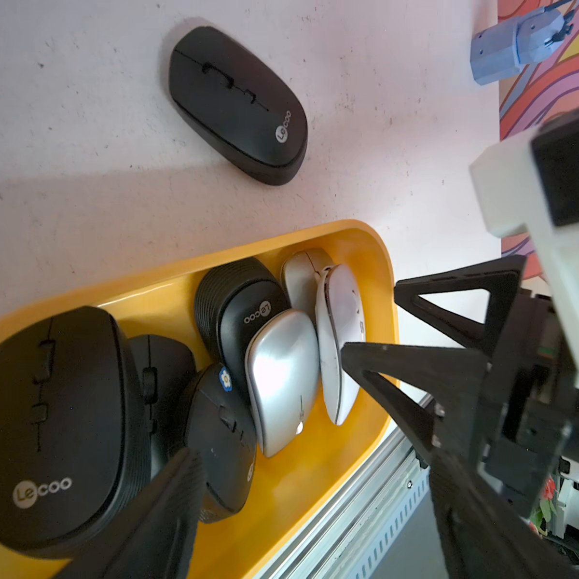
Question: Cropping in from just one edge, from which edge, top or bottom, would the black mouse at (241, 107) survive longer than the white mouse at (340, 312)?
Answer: Bottom.

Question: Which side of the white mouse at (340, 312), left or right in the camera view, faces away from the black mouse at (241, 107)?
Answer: Right.

